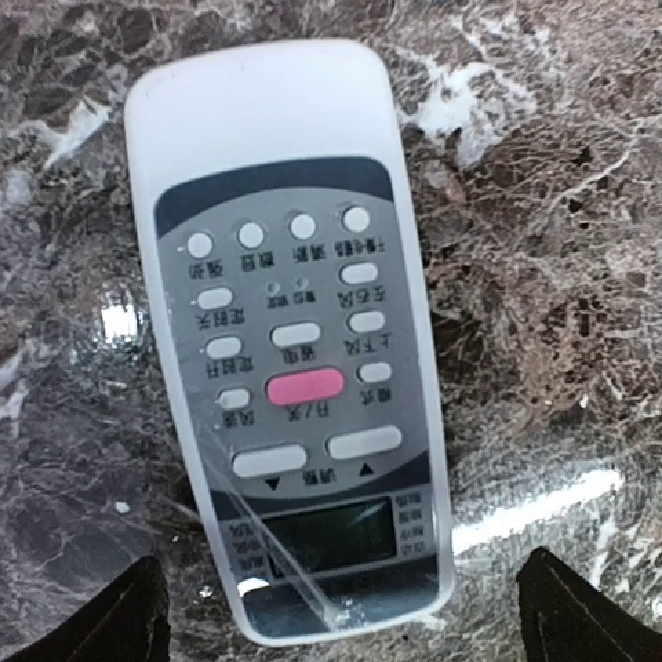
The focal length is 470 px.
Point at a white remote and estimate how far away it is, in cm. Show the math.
Location: (271, 192)
Edges: (161, 363), (429, 320)
Size in the image = √((429 − 161)² + (363 − 320)²) = 271 px
Actual size ≈ 5.2 cm
Distance from the camera = focal length × actual size / size in the image = 470 × 5.2 / 271 = 9.0 cm
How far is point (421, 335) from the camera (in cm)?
9.1
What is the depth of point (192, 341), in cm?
8.5
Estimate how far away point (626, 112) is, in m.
0.108
